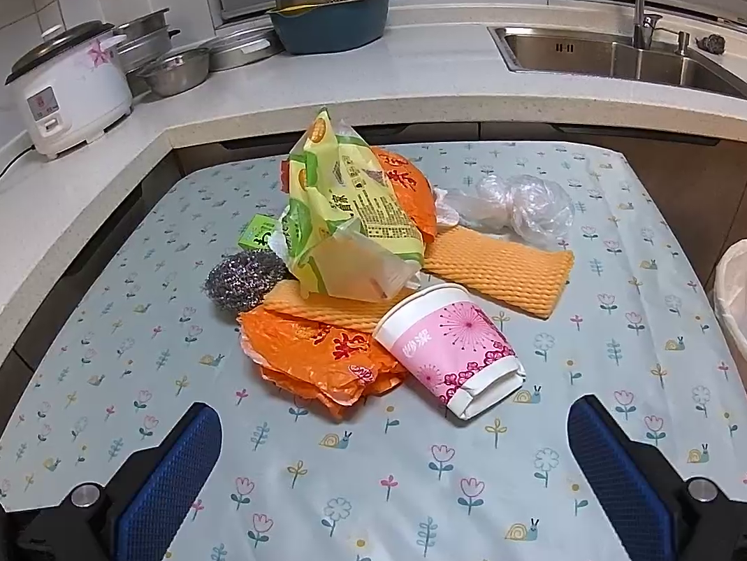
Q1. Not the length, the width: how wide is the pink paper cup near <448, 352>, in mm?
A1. 98 millimetres

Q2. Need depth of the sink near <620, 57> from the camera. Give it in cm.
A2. 86 centimetres

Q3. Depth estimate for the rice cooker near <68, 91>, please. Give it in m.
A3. 0.57 metres

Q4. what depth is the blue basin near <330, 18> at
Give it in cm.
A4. 75 centimetres

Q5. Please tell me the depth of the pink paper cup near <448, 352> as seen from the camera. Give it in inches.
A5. 11 inches

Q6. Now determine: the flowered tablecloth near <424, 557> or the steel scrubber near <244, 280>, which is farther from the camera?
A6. The steel scrubber

